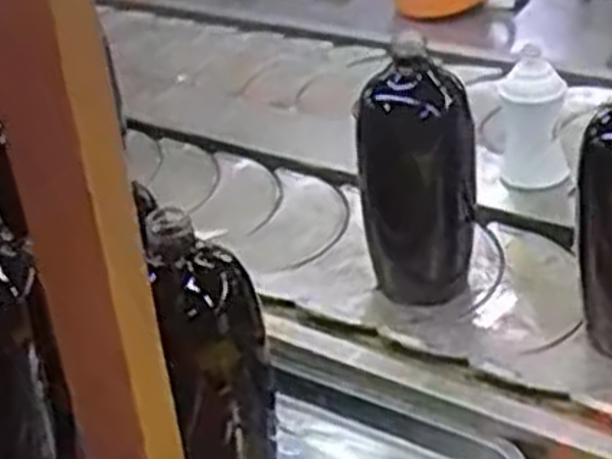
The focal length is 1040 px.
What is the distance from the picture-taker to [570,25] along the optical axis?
1.467 meters

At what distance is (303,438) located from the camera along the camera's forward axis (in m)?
0.707

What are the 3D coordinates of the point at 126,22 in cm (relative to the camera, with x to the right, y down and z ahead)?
(-23.7, -27.3, 138.5)

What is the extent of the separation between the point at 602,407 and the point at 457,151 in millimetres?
214

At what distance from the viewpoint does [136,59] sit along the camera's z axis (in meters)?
1.306

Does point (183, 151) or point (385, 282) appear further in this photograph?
point (183, 151)

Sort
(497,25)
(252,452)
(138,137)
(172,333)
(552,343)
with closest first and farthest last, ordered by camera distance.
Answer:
1. (172,333)
2. (252,452)
3. (552,343)
4. (138,137)
5. (497,25)

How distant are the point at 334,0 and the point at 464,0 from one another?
232 mm

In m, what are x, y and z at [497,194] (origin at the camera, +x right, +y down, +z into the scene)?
(0.176, -0.032, 0.947)

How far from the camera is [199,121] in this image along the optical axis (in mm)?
1185

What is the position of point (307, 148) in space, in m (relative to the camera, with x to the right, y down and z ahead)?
(0.002, -0.090, 1.157)

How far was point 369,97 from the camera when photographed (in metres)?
0.746

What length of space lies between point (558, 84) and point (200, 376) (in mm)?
435

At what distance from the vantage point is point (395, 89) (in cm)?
73.5

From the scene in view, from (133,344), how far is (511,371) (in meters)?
0.382

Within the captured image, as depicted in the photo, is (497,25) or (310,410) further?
(497,25)

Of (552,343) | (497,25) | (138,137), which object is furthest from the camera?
(497,25)

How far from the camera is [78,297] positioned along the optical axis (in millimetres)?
388

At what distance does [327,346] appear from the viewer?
2.490ft

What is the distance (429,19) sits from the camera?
1.432 m

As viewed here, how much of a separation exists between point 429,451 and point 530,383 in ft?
0.289

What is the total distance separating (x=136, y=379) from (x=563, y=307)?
1.500 ft

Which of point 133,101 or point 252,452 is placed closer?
point 252,452
